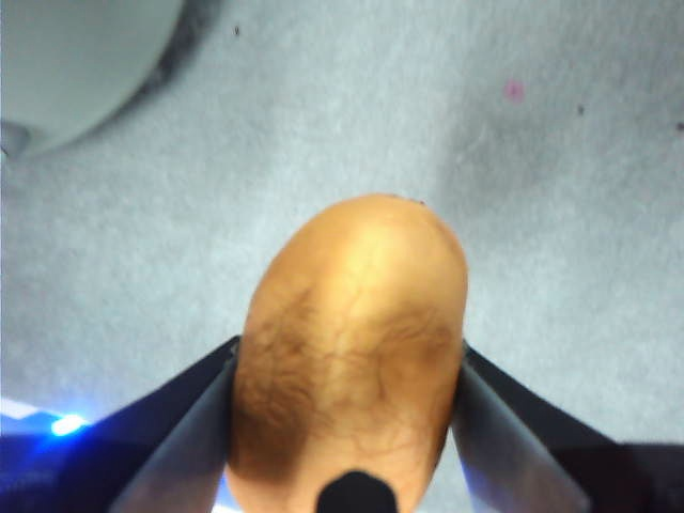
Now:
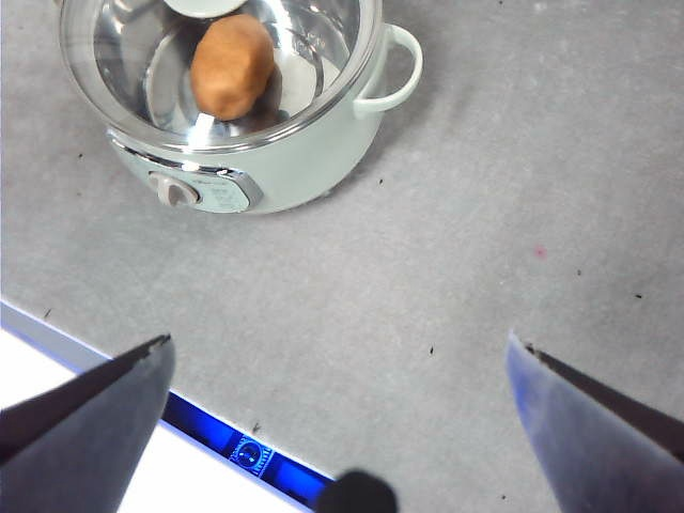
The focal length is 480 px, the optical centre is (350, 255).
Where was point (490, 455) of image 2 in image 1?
hidden
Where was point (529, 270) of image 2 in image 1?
[499, 128]
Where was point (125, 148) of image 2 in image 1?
out of view
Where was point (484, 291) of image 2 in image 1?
[434, 179]
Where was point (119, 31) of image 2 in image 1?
out of view
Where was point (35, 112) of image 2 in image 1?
out of view
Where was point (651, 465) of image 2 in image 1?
on the gripper
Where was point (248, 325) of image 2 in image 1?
[113, 308]
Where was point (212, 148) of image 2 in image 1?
out of view
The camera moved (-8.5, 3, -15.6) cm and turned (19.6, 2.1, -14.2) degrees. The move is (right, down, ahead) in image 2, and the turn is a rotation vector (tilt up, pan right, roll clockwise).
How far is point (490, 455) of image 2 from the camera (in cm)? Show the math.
Same point in image 1: hidden, so can't triangulate
Depth ≈ 39.7 cm
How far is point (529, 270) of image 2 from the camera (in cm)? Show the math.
Same point in image 1: (499, 128)
Lens distortion: small
Without the rotation = (499, 128) rotated by (-19.6, -2.1, 14.2) degrees = (483, 331)
Parallax in y = 331 - 270 = 61 px
Pixels from centre = 331 - 255 = 76 px
Depth = (focal length × move down - pixels from centre × move ahead) / parallax = (480 × 3 - 76 × (-15.6)) / 61 = (1440 - (-1185.6)) / 61 = 2625.6 / 61 = 43.0 cm
